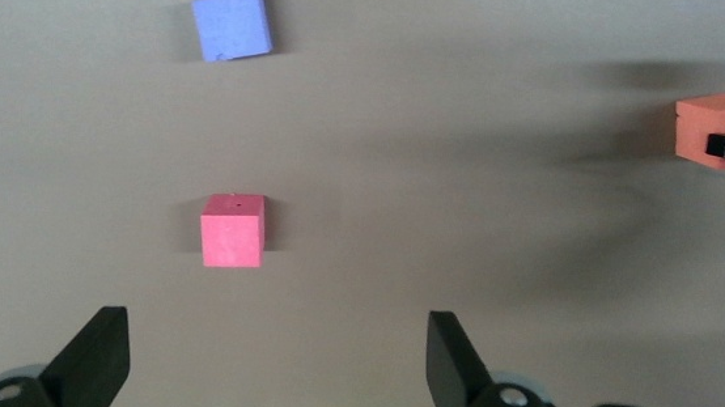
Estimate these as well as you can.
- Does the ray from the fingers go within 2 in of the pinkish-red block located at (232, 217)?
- No.
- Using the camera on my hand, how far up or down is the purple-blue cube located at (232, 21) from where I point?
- The purple-blue cube located at (232, 21) is 6 in up.
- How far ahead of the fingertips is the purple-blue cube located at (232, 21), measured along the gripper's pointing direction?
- 13 in ahead.
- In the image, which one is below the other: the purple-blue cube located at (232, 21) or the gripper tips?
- In the image, the gripper tips are below the purple-blue cube located at (232, 21).
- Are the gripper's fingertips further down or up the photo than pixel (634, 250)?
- The gripper's fingertips are further down in the photo.
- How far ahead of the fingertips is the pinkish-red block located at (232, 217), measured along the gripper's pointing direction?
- About 14 in along the axis.
